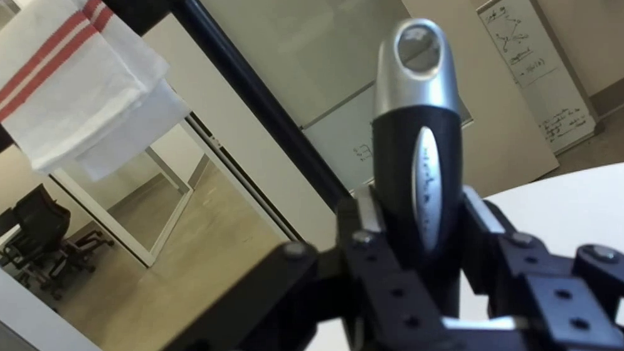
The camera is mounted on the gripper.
Which has the larger depth value, the spot at (454, 342) or the spot at (616, 85)?
the spot at (616, 85)

How far apart are the spot at (74, 308) and the spot at (32, 163) in real space, point to point? I need it in m.
about 4.071 m

How far is the spot at (487, 86) from me, looking through this camera? I need it in m.
about 1.524 m

What's the camera's distance to the spot at (74, 308)? I need it in m.
about 3.966 m

How far does the camera sit from the spot at (32, 163)? I need it in m.
about 0.451 m

Based on this photo, what's the distance between the spot at (616, 85) and the spot at (487, 86)? I need it in m.
about 0.553 m

What's the camera depth reading for the spot at (156, 76)? I need it in m.
about 0.442 m

How far off is the spot at (57, 121) from whoever took this picture? I need it in m.
about 0.450 m

